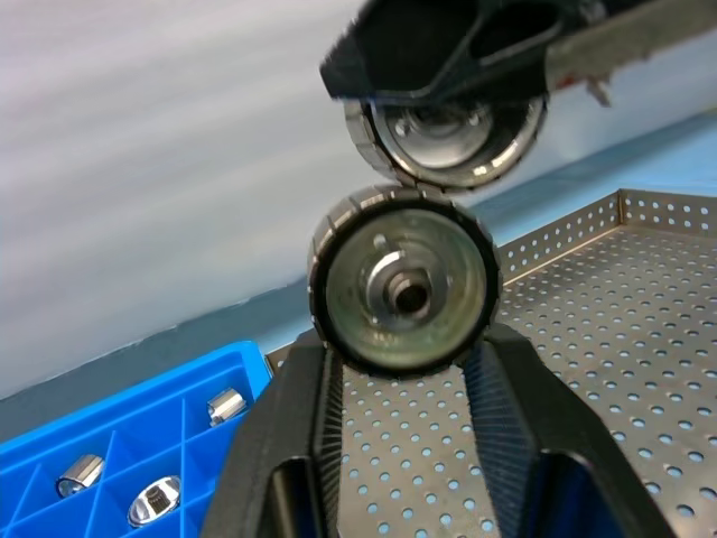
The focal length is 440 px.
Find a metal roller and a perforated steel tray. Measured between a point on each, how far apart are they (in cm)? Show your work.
Metal roller: at (404, 275), depth ≈ 8.5 cm
Perforated steel tray: at (611, 290), depth ≈ 36.3 cm
Gap across the image ≈ 19.9 cm
Depth gap = 36.3 − 8.5 = 27.8 cm
Total distance = √(gap across the image² + depth gap²) = √(19.9² + 27.8²) = 34.2 cm
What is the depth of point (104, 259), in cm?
50.9
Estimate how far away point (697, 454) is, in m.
0.22
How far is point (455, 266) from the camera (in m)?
0.09
